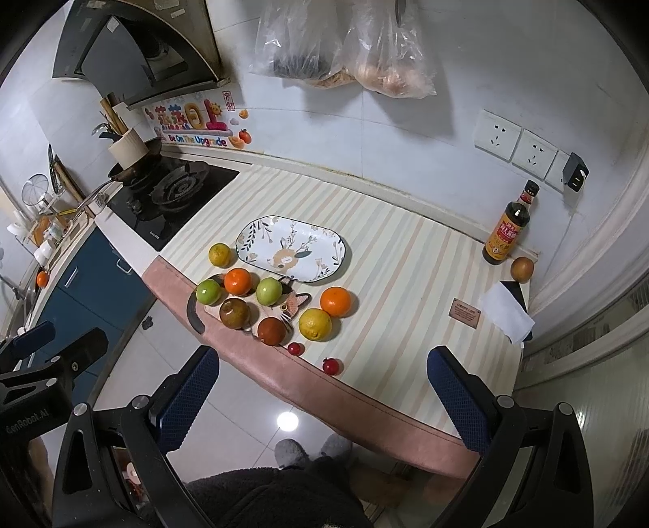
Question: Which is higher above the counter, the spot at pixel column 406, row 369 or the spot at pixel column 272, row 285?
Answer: The one that's higher is the spot at pixel column 272, row 285.

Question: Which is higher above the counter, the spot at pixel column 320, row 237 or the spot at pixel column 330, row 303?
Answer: Of the spot at pixel column 320, row 237 and the spot at pixel column 330, row 303, the spot at pixel column 330, row 303 is higher.

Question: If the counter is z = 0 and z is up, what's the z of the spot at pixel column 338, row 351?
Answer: The spot at pixel column 338, row 351 is 0.0 centimeters above the counter.

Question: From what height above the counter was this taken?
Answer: The camera is 48.4 centimeters above the counter.

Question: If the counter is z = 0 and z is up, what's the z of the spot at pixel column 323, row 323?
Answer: Relative to the counter, the height of the spot at pixel column 323, row 323 is 4.9 centimeters.

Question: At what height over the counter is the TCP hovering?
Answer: The fingertips are 35.6 centimeters off the counter.

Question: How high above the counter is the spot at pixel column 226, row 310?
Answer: The spot at pixel column 226, row 310 is 5.5 centimeters above the counter.

